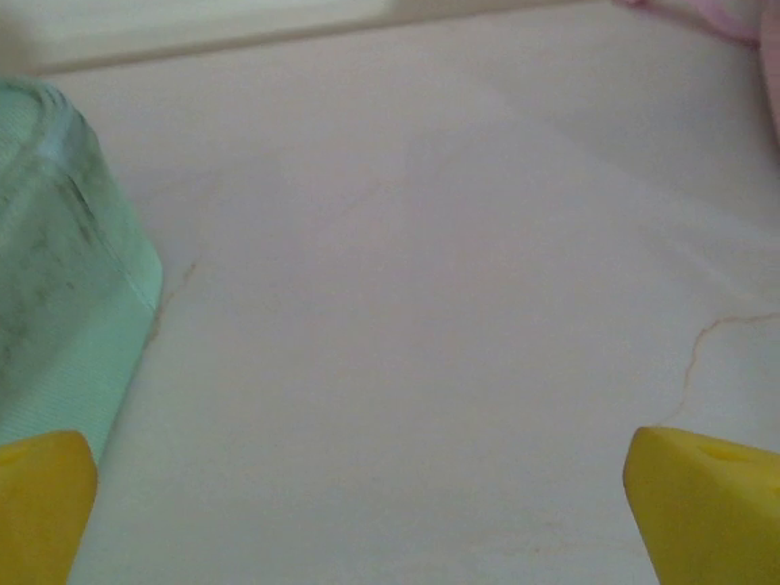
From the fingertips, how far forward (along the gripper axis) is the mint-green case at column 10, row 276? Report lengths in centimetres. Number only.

6.0

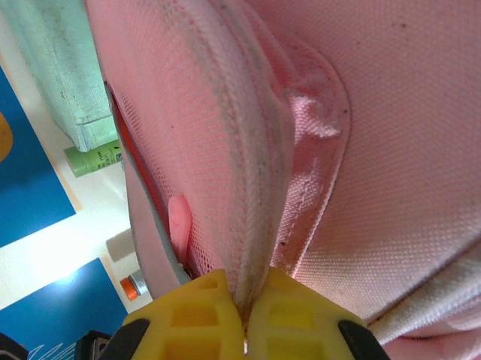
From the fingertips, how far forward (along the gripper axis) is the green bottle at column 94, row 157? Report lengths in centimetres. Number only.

36.3

